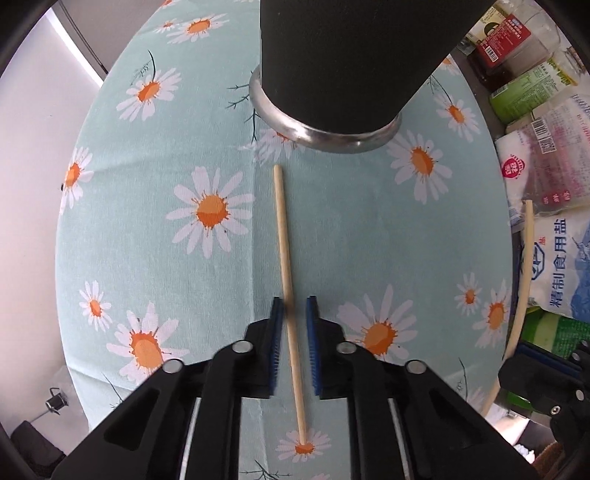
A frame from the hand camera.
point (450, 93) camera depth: 0.164 meters
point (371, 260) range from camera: 0.138 meters
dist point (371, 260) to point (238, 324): 0.090 meters
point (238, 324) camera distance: 0.127 meters
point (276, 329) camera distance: 0.095 meters
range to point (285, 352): 0.128 meters
